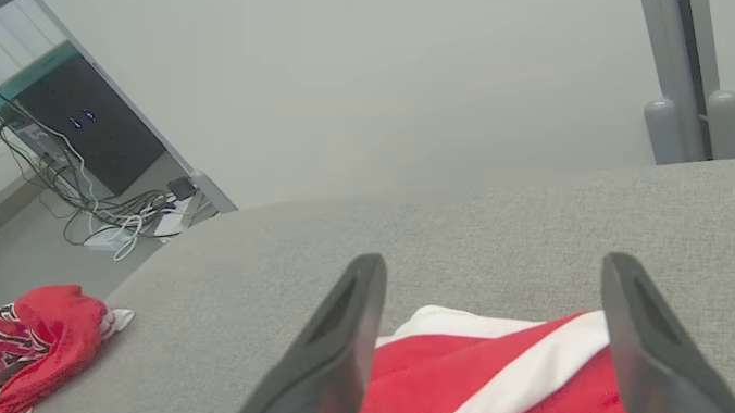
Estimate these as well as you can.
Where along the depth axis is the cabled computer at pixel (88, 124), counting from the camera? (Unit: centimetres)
Roughly 212.3 centimetres from the viewpoint.

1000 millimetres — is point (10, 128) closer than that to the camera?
no

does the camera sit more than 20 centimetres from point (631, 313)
no

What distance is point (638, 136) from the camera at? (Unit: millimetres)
Somewhere near 636 millimetres.

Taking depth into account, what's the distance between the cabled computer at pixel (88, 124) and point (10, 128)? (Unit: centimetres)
About 23.6 centimetres.

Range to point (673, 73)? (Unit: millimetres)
Estimated at 562 millimetres.

